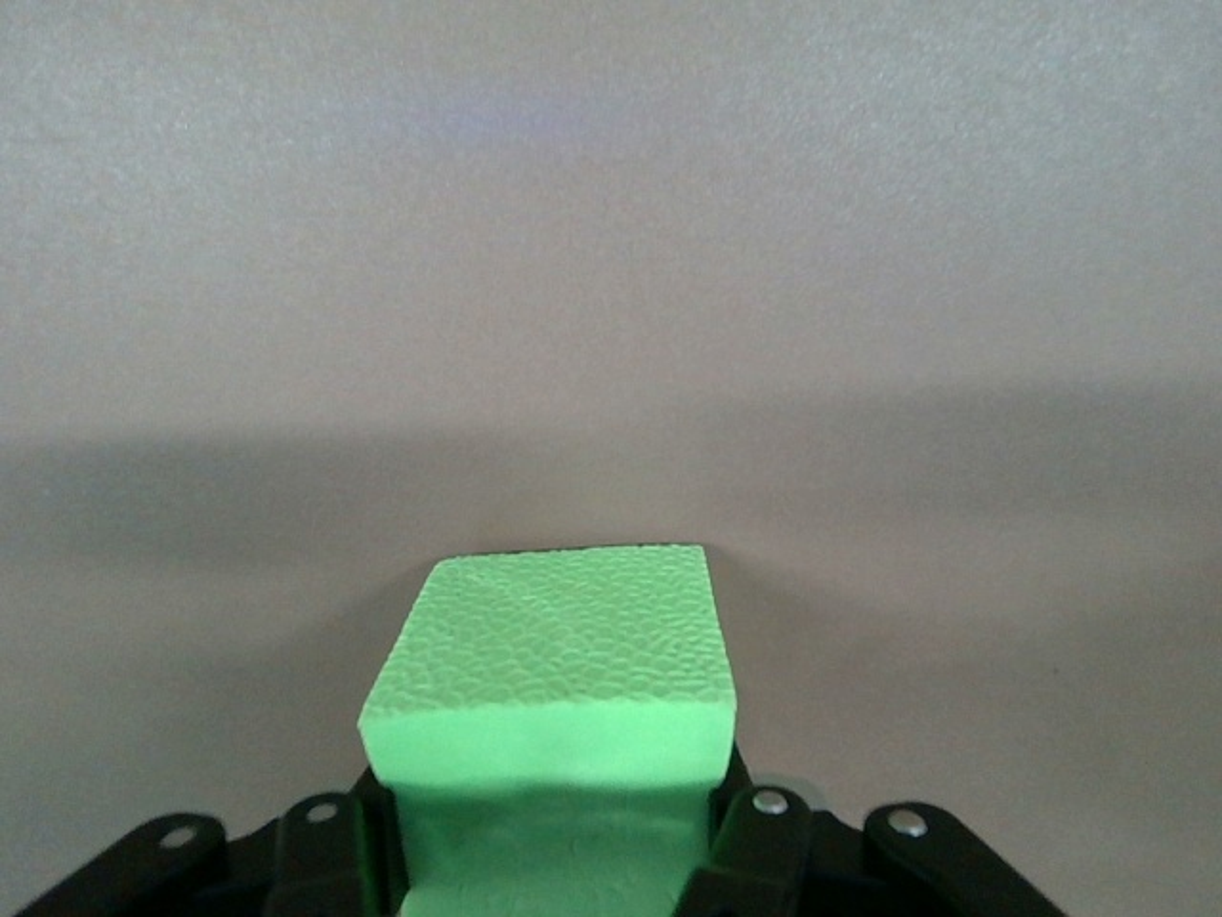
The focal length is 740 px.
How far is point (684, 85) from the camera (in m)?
0.15
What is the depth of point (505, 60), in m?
0.15
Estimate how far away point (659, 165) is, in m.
0.15
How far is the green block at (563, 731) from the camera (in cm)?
11.4
